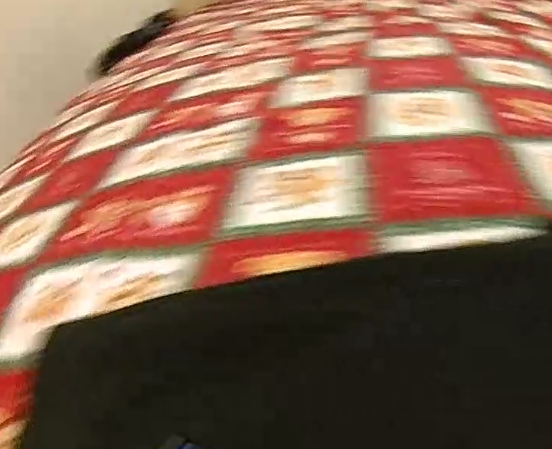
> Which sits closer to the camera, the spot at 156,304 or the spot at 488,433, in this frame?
the spot at 488,433
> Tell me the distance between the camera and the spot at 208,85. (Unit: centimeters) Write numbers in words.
fifty-seven centimetres
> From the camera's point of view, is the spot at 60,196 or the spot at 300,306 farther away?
the spot at 60,196
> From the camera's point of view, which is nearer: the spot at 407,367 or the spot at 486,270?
the spot at 407,367
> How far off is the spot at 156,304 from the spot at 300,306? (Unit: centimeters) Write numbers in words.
seven centimetres
